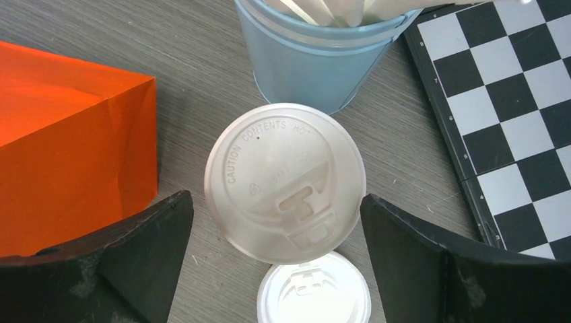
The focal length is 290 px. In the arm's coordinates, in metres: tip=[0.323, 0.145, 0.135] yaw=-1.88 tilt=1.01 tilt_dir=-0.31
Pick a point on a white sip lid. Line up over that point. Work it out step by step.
White sip lid: pixel (286, 181)
Going straight down, the gripper lands at: (276, 200)
Offset right in the image: about 0.005 m
Offset up in the image: about 0.010 m
Image right, in the arm's axes = (cos(yaw), sin(yaw)) = (cos(-1.88), sin(-1.88)) = (-0.304, -0.953)
Image up, in the arm's axes = (-sin(yaw), cos(yaw)) = (0.953, -0.304)
Move = offset right * image right + offset up * image up = 0.005 * (-0.304, -0.953) + 0.010 * (0.953, -0.304) = (0.008, -0.008) m
Target = tip + move = (0.323, 0.145) + (0.008, -0.008) = (0.331, 0.137) m
Length of the move = sqrt(0.008^2 + (-0.008)^2) = 0.011 m
Lined up to begin with (within 0.02 m)? 0.011 < 0.02, so yes
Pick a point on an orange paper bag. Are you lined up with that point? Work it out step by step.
Orange paper bag: pixel (95, 127)
Going straight down, the gripper lands at: (276, 200)
Offset right in the image: about -0.110 m
Offset up in the image: about 0.045 m
Image right, in the arm's axes = (cos(yaw), sin(yaw)) = (cos(-1.88), sin(-1.88)) = (-0.304, -0.953)
Image up, in the arm's axes = (-sin(yaw), cos(yaw)) = (0.953, -0.304)
Move = offset right * image right + offset up * image up = -0.110 * (-0.304, -0.953) + 0.045 * (0.953, -0.304) = (0.076, 0.091) m
Target = tip + move = (0.323, 0.145) + (0.076, 0.091) = (0.399, 0.236) m
Length of the move = sqrt(0.076^2 + 0.091^2) = 0.119 m
Lined up (within 0.02 m)? 0.119 >= 0.02, so no
